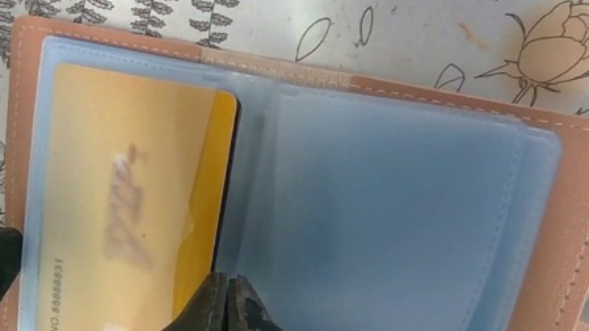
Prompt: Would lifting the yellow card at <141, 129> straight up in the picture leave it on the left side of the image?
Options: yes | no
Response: yes

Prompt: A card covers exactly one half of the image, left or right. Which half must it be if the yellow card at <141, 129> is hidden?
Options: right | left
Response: left

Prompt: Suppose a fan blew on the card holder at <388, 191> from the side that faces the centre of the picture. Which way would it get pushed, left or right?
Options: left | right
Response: right

